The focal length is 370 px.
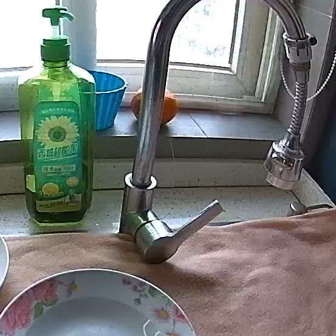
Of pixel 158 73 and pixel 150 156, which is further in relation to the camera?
pixel 150 156

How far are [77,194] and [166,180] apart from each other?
175mm

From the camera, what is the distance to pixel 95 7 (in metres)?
0.565

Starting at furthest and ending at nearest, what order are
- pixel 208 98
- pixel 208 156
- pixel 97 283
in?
1. pixel 208 98
2. pixel 208 156
3. pixel 97 283

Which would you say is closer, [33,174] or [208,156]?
[33,174]

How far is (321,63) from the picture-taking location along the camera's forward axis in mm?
603

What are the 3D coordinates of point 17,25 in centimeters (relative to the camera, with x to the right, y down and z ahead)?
(-23.1, -24.8, 56.3)

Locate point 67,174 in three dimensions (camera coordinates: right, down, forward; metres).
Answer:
(-0.124, 0.007, 0.453)

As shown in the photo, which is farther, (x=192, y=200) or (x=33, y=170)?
(x=192, y=200)

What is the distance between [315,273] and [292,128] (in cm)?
18.1

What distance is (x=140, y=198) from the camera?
0.426 metres

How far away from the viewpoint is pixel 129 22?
64.6cm

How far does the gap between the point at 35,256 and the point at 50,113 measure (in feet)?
0.536

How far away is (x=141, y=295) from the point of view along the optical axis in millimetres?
337

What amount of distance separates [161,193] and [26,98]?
0.902ft

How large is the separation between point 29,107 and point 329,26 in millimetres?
502

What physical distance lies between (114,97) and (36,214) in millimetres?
207

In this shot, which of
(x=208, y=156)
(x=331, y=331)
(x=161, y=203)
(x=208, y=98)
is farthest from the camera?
(x=208, y=98)

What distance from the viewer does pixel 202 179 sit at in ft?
2.060

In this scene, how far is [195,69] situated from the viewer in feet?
2.385

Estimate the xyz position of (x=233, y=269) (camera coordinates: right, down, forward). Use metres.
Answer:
(0.081, 0.114, 0.426)

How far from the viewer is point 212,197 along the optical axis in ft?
2.017

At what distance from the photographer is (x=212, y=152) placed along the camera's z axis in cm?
62.1
